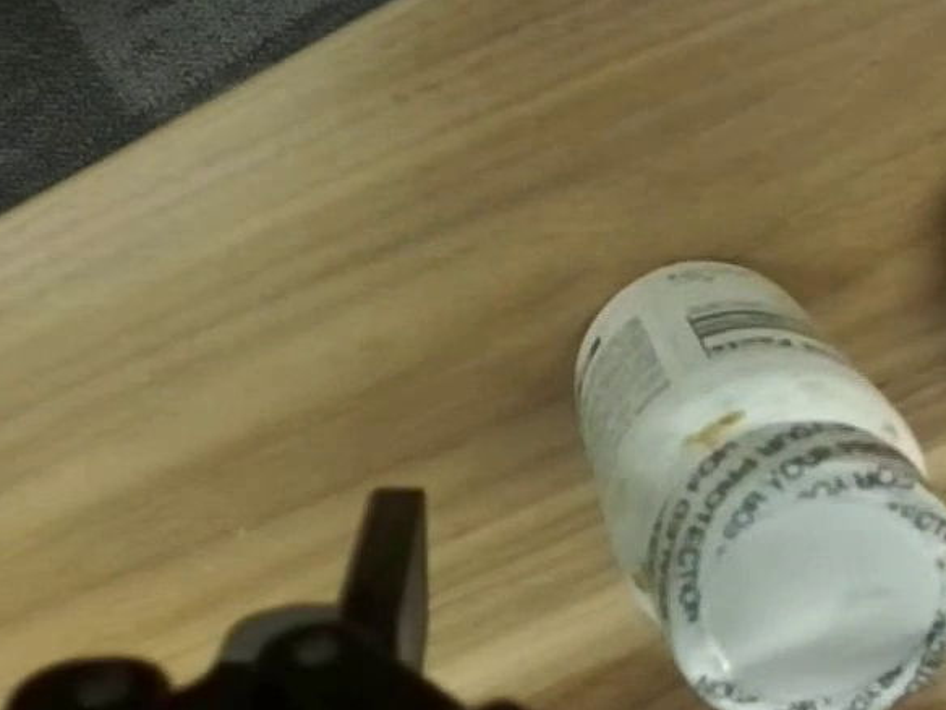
Looking through the camera, the white bottle is about 0.146 metres away.
The estimated width of the white bottle is 0.043 metres.
